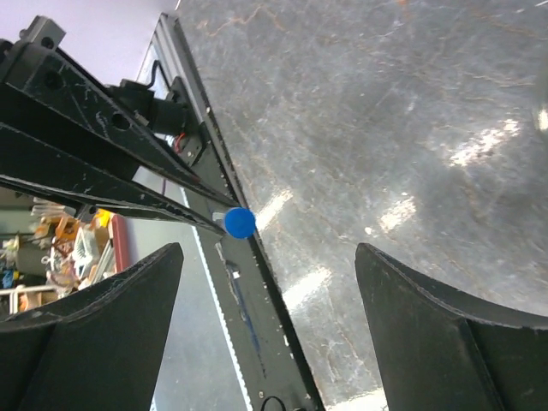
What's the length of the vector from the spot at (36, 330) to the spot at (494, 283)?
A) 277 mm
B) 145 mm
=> A)
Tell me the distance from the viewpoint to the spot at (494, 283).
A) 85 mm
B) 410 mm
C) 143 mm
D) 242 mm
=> D)
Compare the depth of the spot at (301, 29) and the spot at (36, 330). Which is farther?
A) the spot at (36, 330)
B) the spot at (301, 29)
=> B)
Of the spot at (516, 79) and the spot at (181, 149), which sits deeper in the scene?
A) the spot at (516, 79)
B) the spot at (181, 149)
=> B)
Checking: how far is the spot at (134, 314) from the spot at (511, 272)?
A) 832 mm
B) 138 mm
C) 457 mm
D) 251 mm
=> D)
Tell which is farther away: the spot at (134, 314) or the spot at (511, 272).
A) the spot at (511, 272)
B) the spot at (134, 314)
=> A)
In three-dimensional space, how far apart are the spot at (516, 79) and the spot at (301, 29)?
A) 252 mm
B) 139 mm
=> A)
